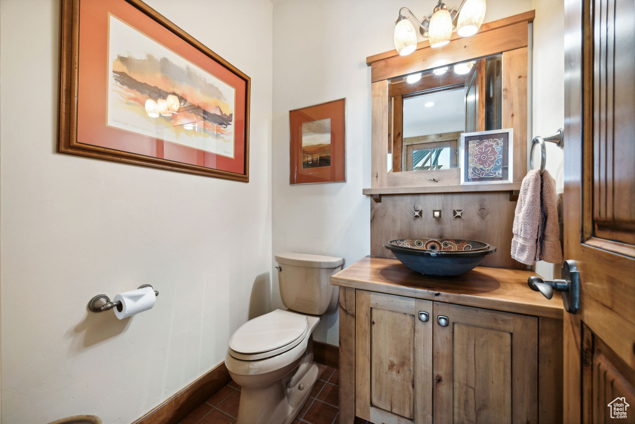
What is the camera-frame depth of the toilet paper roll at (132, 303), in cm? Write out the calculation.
Opposite edges: (113, 308), (156, 296)
Real size across the view ~ 18.5 cm
Size in the image = sqrt((156 - 113)**2 + (308 - 296)**2) = 45 px
Focal length ~ 230 px
Depth = focal length * real size / size in the image = 230 * 18.5 / 45 = 94.6 cm
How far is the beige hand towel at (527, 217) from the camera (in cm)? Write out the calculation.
Opposite edges: (533, 169), (525, 264)
Real size across the view ~ 35.5 cm
Size in the image = sqrt((533 - 525)**2 + (264 - 169)**2) = 95 px
Depth = focal length * real size / size in the image = 230 * 35.5 / 95 = 85.9 cm
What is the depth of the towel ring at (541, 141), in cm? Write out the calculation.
Opposite edges: (562, 128), (529, 168)
Real size across the view ~ 18.6 cm
Size in the image = sqrt((562 - 529)**2 + (168 - 128)**2) = 52 px
Depth = focal length * real size / size in the image = 230 * 18.6 / 52 = 82.3 cm
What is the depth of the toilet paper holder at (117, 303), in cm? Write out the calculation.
Opposite edges: (87, 307), (157, 290)
Real size across the view ~ 28.8 cm
Size in the image = sqrt((157 - 87)**2 + (307 - 290)**2) = 72 px
Depth = focal length * real size / size in the image = 230 * 28.8 / 72 = 92.0 cm
